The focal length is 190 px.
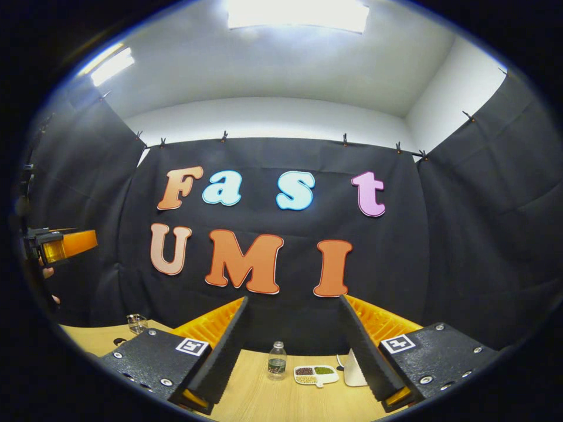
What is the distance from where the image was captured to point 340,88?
1.596 metres

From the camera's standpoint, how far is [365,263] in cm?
73.9

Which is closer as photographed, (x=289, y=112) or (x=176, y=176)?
(x=176, y=176)

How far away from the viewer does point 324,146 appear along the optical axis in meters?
0.964

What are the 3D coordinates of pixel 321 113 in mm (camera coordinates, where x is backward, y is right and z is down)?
(-1765, 414, -1203)

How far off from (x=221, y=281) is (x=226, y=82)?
2.282 meters

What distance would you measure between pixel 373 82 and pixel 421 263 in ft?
6.466

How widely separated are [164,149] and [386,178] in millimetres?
1367

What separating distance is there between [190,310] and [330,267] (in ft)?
2.381

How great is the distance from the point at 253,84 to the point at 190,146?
55.20 inches

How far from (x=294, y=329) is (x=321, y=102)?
2.390 metres

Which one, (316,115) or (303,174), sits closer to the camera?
(303,174)

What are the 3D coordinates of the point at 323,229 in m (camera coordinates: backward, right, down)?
(-0.796, 0.181, 0.091)

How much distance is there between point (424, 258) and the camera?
27.75 inches

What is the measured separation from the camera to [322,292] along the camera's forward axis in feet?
2.341

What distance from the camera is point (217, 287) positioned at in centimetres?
76.5

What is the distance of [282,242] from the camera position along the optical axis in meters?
0.792

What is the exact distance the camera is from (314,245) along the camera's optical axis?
2.565 feet

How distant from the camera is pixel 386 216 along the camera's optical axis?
2.636ft

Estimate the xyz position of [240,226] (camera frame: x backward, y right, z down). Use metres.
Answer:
(-0.829, -0.184, 0.079)

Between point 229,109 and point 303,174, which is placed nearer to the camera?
point 303,174
